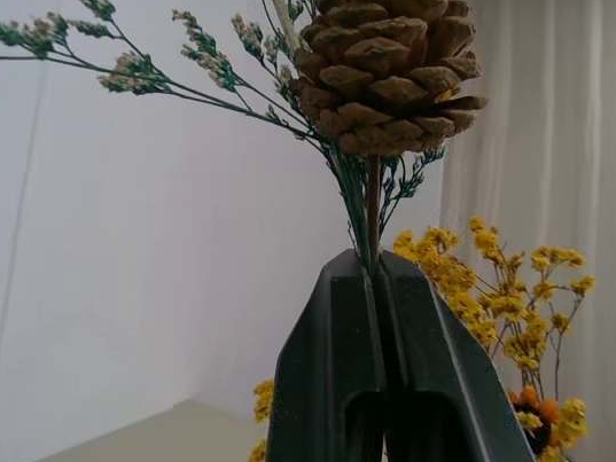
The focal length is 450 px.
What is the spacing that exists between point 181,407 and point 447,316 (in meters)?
0.849

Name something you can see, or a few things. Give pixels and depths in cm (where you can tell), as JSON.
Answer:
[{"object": "pale curtain", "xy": [572, 124]}, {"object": "brown pine cone", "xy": [388, 48], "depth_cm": 8.5}]

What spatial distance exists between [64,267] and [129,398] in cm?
24.5

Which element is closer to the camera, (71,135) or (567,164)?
(71,135)

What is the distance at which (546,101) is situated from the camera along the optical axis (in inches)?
53.01

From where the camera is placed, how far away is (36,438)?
554 millimetres

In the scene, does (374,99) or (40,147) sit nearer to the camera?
(374,99)

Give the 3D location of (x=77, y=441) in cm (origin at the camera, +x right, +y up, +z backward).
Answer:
(-31.1, -28.6, -61.5)

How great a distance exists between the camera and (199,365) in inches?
33.30

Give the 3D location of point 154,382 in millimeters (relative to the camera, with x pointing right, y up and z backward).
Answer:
(-251, -248, -745)

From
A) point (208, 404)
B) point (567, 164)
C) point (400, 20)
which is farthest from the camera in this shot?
point (567, 164)

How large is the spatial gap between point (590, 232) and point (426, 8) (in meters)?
1.374

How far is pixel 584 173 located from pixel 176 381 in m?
1.198

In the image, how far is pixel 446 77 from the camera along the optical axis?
0.086m

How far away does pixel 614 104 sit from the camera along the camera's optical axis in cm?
124.0

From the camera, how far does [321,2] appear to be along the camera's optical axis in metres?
0.093

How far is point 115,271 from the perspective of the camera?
2.144 feet

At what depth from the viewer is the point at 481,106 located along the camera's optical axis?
3.68 inches
